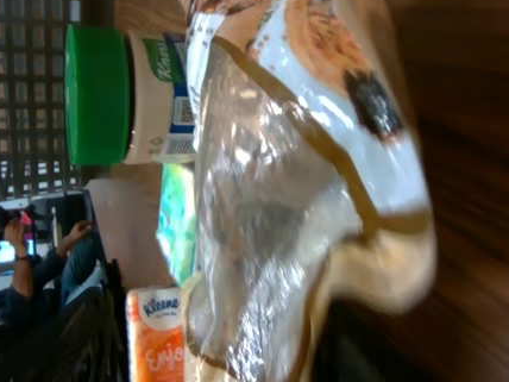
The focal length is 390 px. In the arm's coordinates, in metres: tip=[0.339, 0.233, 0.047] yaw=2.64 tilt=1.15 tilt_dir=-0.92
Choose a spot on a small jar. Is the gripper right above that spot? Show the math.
Small jar: at (131, 124)
Where the gripper would land: (380, 273)
Offset right in the image ≈ -0.091 m
Offset up in the image ≈ 0.050 m
Image right, in the arm's axes = (cos(yaw), sin(yaw)) = (cos(2.64), sin(2.64)) = (-0.877, 0.481)
Image up, in the arm's axes = (-sin(yaw), cos(yaw)) = (-0.481, -0.877)
Move = offset right × image right + offset up × image up = -0.091 × (-0.877, 0.481) + 0.050 × (-0.481, -0.877) = (0.056, -0.088) m
New position = tip + move = (0.339, 0.233) + (0.056, -0.088) = (0.395, 0.145) m
Distance to move = √(0.056² + (-0.088)²) = 0.104 m
Lined up (within 0.02 m)? 0.104 ≥ 0.02, so no
